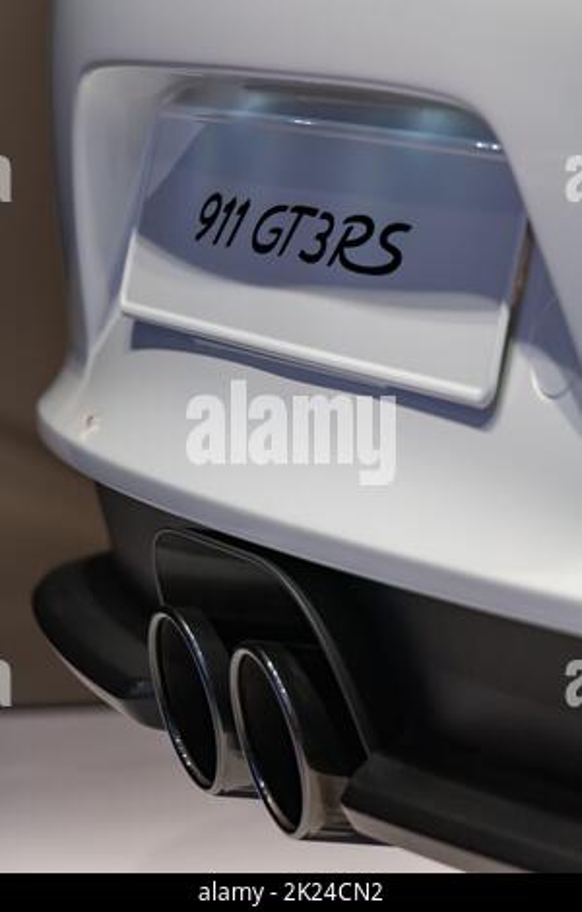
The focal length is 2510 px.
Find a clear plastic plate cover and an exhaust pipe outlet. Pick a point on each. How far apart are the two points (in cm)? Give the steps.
Clear plastic plate cover: pixel (330, 235), depth ≈ 150.4 cm
Exhaust pipe outlet: pixel (295, 738), depth ≈ 153.6 cm
Difference in the image plane ≈ 30.5 cm
Depth difference = 153.6 - 150.4 = 3.2 cm
Distance = √(difference in the image plane² + depth difference²) = √(30.5² + 3.2²) = 30.7 cm
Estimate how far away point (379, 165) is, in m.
1.48
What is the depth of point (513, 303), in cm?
140.2
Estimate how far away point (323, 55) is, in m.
1.43
